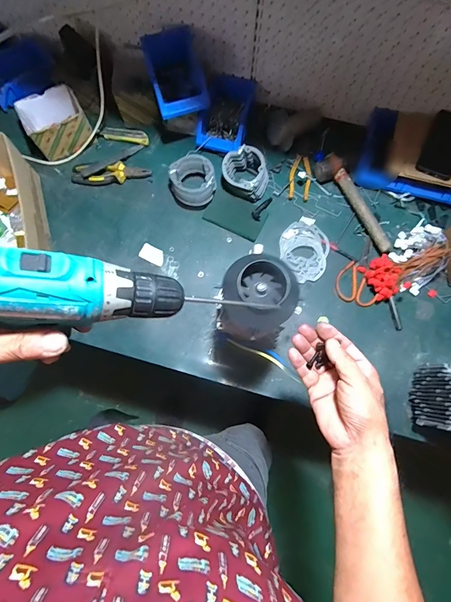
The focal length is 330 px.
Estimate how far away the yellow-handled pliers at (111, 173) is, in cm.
83.7
